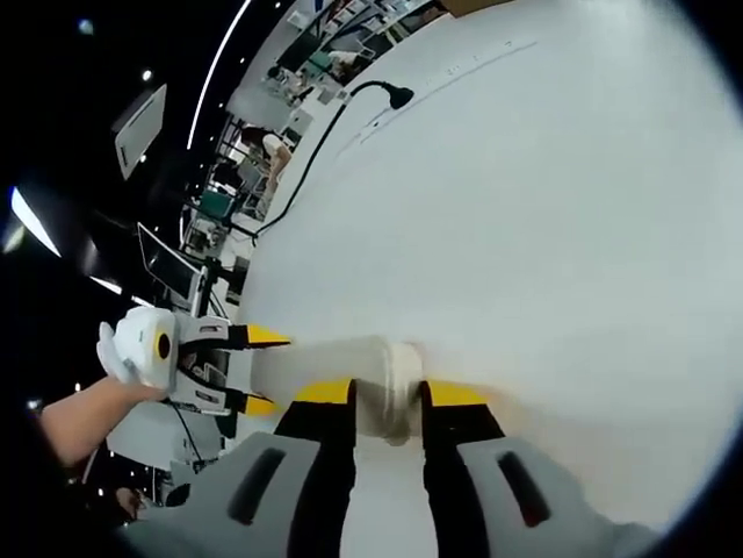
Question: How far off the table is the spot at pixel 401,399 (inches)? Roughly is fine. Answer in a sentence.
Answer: It's 1 in up.

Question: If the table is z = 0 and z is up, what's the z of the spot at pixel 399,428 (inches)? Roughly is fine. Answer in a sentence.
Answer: It's 1 in up.

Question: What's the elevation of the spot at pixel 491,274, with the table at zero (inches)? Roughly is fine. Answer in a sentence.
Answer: It's 0 in up.

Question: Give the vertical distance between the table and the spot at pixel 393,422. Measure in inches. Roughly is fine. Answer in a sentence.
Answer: Its height is 1 in.

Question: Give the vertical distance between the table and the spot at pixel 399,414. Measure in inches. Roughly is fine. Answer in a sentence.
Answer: It's 1 in up.

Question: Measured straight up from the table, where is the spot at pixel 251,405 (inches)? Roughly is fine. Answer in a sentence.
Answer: Its height is 2 in.

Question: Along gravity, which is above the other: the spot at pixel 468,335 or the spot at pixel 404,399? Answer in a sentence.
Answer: It's the spot at pixel 404,399.

